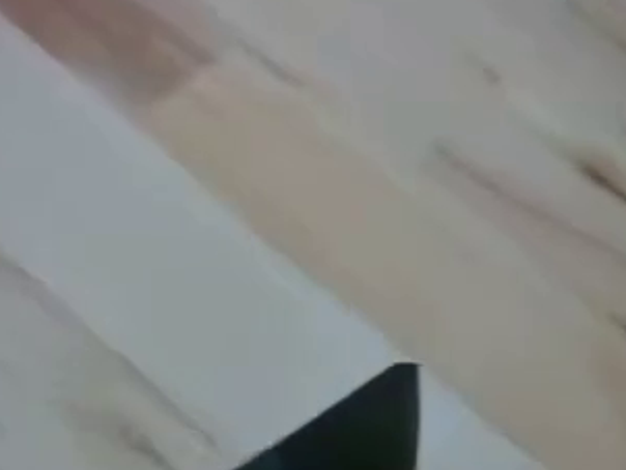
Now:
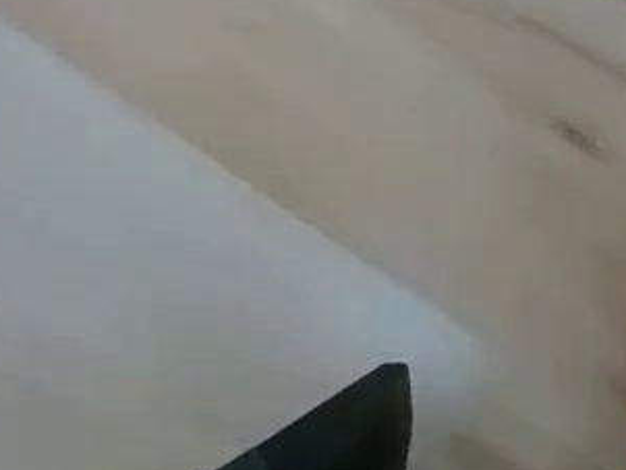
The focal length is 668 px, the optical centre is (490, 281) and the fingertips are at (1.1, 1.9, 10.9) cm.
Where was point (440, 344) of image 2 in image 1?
out of view
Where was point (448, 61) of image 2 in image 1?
[540, 269]
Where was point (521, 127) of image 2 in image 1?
[589, 322]
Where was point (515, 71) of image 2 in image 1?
[587, 280]
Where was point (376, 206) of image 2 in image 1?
[485, 371]
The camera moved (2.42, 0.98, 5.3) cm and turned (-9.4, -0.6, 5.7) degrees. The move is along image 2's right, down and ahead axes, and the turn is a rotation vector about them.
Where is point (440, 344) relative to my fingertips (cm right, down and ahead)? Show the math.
Match in image 1: out of view, so can't triangulate
Depth ≈ 12.6 cm
Right of the camera = (x - centre x) * depth / focal length = (440 - 490) * 12.6 / 668 = -0.9 cm
Down from the camera = (y - centre y) * depth / focal length = (344 - 281) * 12.6 / 668 = 1.2 cm
From the fingertips = (right, down, depth) - fingertips = (-0.9, 1.2, 12.6) - (1.1, 1.9, 10.9) = (-2.0, -0.7, 1.7) cm
Would the fingertips close on that exact spot? no
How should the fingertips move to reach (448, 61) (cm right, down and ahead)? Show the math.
Match in image 1: (540, 269)
Lens distortion: small
With the camera's turn undone = (540, 269) rotated by (9.4, 0.6, -5.7) degrees = (541, 153)
Parallax in x = 541 - 448 = 93 px
Pixels from centre = 541 - 490 = 51 px
Depth = (focal length * move right - pixels from centre * move ahead) / parallax = (668 * 2.42 - 51 * 5.3) / 93 = (1616.56 - 270.3) / 93 = 1346.26 / 93 = 14.5 cm
Right of the camera = (x - centre x) * depth / focal length = (448 - 490) * 14.5 / 668 = -0.9 cm
Down from the camera = (y - centre y) * depth / focal length = (61 - 281) * 14.5 / 668 = -4.8 cm
From the fingertips = (right, down, depth) - fingertips = (-0.9, -4.8, 14.5) - (1.1, 1.9, 10.9) = (-2.0, -6.7, 3.6) cm
Would the fingertips close on that exact spot? no
